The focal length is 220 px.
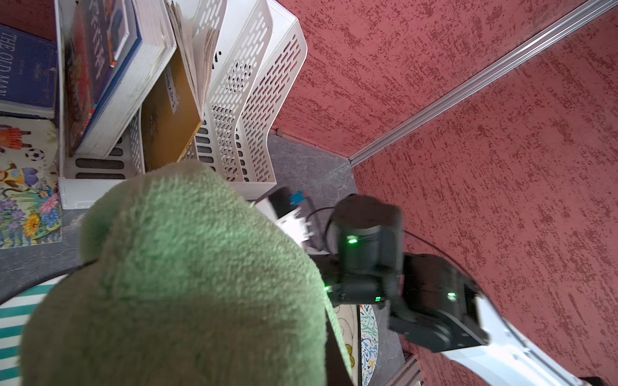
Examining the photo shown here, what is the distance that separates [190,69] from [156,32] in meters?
0.043

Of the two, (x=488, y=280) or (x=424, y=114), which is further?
(x=424, y=114)

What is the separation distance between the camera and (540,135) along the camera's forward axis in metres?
0.592

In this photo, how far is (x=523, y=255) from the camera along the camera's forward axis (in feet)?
1.943

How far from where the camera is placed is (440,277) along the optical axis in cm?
23.4

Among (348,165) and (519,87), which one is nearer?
(519,87)

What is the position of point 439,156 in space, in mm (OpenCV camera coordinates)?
(471, -116, 765)

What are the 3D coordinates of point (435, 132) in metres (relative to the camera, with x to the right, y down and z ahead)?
(0.465, -0.200, 0.783)

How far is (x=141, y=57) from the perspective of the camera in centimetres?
23.2

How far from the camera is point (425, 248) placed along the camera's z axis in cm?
77.0

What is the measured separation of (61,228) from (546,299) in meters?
1.015

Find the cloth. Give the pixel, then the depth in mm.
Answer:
(183, 283), 54 mm

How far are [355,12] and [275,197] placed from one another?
0.415 m

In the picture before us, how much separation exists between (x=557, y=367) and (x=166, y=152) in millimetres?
541

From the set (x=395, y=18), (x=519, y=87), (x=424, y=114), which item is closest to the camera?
(x=395, y=18)

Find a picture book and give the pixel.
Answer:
(27, 187)

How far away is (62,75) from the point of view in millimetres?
273

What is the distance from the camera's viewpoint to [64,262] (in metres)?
0.292

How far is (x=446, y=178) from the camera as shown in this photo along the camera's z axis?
0.743 meters
